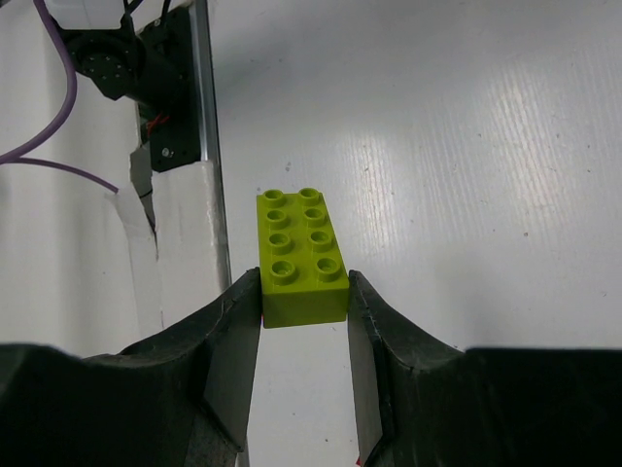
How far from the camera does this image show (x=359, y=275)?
0.135m

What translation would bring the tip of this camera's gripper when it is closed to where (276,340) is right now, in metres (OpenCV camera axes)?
(-0.036, 0.087, 0.223)

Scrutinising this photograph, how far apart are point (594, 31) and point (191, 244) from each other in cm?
40.9

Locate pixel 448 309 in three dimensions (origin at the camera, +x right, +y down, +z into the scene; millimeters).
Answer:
(105, 63, 307)

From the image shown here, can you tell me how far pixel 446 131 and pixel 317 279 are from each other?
0.239m

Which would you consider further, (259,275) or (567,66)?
(567,66)

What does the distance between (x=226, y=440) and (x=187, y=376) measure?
0.036 metres

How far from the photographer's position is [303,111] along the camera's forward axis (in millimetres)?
384

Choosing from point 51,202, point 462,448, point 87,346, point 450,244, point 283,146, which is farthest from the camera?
point 51,202

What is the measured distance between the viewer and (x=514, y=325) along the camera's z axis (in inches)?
11.26

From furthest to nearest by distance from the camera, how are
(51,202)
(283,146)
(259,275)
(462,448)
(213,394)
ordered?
(51,202)
(283,146)
(259,275)
(213,394)
(462,448)

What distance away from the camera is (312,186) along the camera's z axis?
1.220ft

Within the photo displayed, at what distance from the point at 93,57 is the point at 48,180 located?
1.044ft

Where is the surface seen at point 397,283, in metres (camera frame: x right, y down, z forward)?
(0.068, 0.044, 0.327)

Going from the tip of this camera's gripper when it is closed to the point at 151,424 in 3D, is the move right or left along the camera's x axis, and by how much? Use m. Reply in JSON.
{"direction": "left", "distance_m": 0.020}

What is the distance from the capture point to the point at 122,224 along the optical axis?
49.6 centimetres

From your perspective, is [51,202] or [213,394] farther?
[51,202]

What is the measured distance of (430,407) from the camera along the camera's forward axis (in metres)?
0.047

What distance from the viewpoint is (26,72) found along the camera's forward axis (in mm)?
618

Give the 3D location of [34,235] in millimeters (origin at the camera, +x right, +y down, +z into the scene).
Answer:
(-432, 7, 574)

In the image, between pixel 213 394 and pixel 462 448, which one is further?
pixel 213 394

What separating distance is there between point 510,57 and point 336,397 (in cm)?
32.2

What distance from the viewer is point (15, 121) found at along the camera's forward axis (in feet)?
2.040

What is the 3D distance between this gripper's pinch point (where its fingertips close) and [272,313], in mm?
21

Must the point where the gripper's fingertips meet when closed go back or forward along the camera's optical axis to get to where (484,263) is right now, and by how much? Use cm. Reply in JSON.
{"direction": "forward", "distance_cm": 15.0}

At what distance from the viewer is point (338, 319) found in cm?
14.2

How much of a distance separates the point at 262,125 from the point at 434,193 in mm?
195
